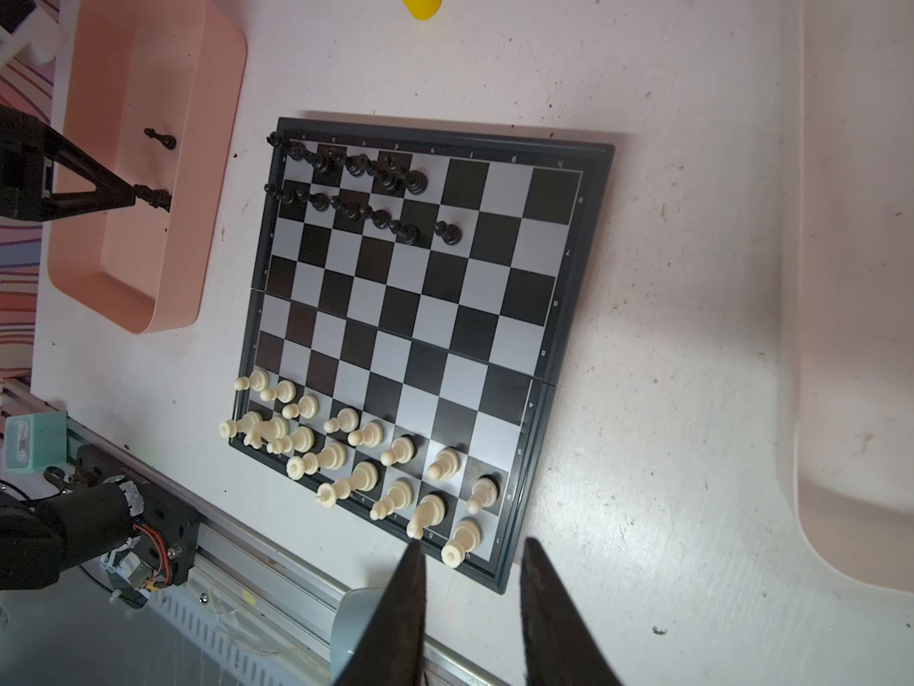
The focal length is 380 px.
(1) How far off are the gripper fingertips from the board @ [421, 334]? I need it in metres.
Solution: 0.167
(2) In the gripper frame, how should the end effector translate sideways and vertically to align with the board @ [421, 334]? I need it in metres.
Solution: left: 0.028; down: 0.021
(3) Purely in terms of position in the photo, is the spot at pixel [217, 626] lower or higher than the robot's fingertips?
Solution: lower
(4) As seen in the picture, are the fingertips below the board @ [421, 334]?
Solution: yes
